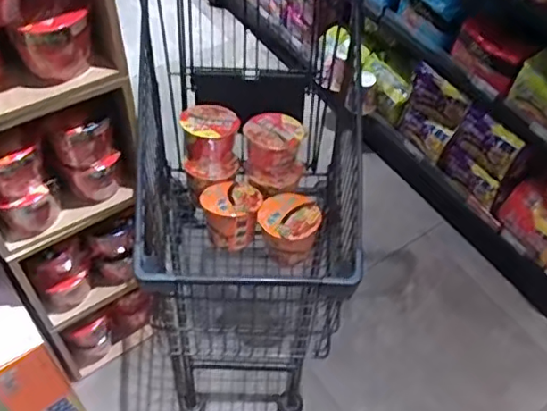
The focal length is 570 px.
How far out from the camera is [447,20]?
152.6cm

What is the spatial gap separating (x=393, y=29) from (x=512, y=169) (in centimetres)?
54.6

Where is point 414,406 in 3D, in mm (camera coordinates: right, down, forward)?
(361, 513, 1449)

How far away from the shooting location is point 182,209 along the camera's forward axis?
4.424 ft

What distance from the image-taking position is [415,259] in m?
1.70

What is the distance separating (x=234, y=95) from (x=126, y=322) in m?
0.67

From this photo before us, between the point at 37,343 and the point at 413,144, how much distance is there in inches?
47.50

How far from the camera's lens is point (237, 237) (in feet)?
3.93

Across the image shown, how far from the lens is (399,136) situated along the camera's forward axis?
1.83m

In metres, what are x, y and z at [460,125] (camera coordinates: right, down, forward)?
(0.537, -0.229, 1.621)

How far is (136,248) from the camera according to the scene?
2.839 ft

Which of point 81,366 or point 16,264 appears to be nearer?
point 16,264

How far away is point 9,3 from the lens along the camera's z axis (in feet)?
2.51

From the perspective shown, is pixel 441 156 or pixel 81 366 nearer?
pixel 81 366

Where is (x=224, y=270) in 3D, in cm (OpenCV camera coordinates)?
(-10.5, 13.9, 121.3)

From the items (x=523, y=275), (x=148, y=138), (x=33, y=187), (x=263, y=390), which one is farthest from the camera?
(x=523, y=275)

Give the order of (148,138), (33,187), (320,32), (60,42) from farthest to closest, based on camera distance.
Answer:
(320,32) → (148,138) → (33,187) → (60,42)

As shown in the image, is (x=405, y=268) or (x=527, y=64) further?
(x=405, y=268)

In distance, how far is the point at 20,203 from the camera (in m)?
0.96

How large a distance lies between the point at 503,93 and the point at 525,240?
1.319 ft

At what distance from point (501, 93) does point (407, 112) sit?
1.172 feet

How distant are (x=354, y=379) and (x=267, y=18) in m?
1.45

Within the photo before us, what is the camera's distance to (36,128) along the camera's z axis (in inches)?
36.07
